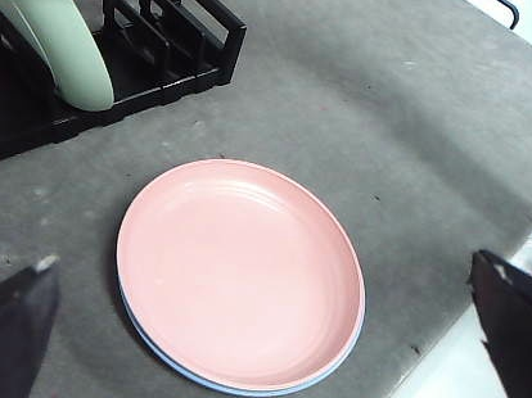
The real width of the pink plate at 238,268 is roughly 20.0cm.
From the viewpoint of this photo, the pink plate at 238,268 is 48.6cm away.
